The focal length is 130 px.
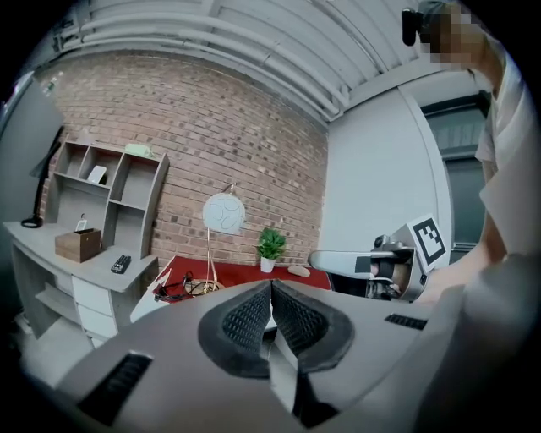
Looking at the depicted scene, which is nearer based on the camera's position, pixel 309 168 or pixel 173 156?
pixel 173 156

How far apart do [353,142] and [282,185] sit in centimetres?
102.1

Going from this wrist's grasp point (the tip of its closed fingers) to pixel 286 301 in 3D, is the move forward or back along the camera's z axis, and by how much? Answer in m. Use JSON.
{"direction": "back", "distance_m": 0.024}

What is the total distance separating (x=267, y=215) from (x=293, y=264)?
1.769ft

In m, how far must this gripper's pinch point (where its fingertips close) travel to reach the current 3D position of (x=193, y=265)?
0.709

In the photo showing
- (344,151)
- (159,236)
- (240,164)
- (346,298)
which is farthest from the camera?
(344,151)

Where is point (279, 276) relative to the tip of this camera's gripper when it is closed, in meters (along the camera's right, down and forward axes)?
(0.059, 0.328, 0.684)

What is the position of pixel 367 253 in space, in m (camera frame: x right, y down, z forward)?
(0.116, 0.042, 0.127)

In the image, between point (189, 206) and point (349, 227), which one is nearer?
point (189, 206)

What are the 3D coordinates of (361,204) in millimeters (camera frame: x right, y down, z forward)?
(850, -126, 1030)

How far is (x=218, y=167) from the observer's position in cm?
83.4

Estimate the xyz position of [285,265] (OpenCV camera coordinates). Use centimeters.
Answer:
(14.5, 43.4, 110.8)

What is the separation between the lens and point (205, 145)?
78.4 centimetres

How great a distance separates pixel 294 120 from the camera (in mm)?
1199

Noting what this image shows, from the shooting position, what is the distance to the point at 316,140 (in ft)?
4.471

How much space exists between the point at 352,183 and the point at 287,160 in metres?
0.696

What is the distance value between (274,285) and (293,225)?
1079mm

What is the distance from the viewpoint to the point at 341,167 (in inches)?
50.48

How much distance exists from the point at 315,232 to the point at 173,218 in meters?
1.260

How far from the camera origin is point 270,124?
3.418ft

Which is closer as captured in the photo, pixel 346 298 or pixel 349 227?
pixel 346 298

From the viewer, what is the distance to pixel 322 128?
145.5 cm

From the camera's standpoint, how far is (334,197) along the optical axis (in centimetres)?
129.1

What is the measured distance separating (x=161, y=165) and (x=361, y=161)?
165.1 cm

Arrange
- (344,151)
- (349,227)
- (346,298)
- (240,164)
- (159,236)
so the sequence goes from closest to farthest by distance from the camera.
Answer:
1. (346,298)
2. (159,236)
3. (240,164)
4. (349,227)
5. (344,151)

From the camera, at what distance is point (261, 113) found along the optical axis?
1.000 meters

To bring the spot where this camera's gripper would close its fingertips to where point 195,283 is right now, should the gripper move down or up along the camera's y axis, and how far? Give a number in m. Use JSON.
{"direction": "down", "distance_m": 0.190}
